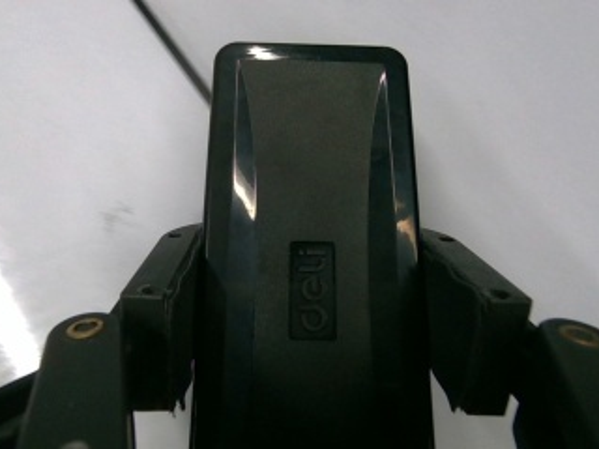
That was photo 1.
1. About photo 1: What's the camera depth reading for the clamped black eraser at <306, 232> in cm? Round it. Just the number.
8
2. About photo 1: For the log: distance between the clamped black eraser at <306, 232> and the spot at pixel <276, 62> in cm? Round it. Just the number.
4
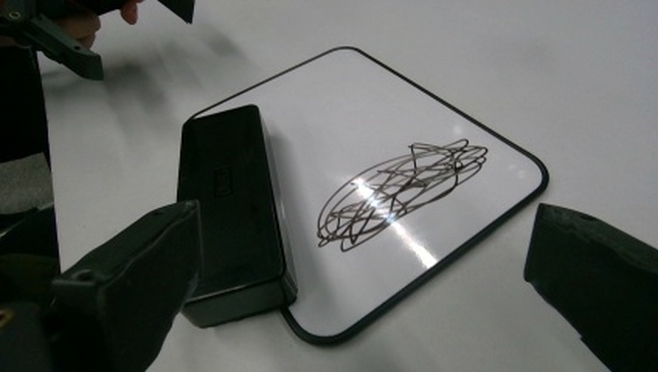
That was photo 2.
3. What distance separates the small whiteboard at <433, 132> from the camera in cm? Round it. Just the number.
22
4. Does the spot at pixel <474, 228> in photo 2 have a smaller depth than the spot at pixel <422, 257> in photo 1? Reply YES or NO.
NO
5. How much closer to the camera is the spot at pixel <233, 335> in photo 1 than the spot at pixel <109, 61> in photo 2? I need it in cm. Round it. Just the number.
28
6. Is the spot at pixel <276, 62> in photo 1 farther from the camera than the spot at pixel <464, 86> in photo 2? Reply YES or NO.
NO
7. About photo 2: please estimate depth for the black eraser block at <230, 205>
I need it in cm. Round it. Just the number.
16
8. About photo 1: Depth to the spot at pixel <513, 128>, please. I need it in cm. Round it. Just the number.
15
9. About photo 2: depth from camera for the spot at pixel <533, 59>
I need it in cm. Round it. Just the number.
26
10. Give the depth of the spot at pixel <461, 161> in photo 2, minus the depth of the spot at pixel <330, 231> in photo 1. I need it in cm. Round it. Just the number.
12
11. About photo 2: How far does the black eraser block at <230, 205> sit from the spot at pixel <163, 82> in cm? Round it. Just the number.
21
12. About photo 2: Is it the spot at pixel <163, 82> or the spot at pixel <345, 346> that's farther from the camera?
spot at pixel <163, 82>
